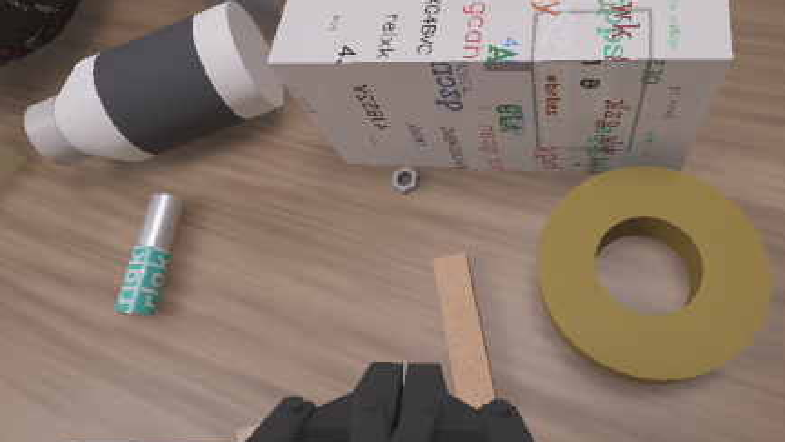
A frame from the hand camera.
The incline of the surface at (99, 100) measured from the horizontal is 32 degrees.
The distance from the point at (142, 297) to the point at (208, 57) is 9.8 centimeters.
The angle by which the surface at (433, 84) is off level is 90 degrees.
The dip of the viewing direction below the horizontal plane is 63 degrees.
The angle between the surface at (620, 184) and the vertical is 90 degrees.
